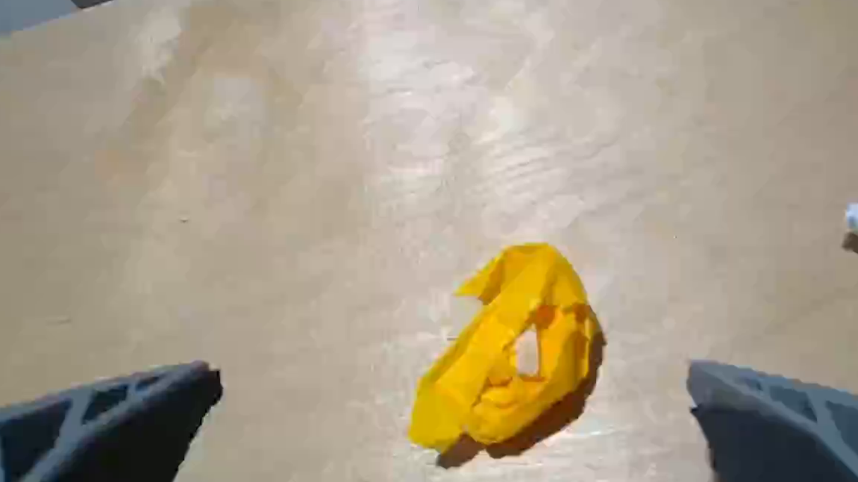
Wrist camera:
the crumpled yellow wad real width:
0.031 metres
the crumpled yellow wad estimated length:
0.045 metres
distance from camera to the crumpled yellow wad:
0.149 metres
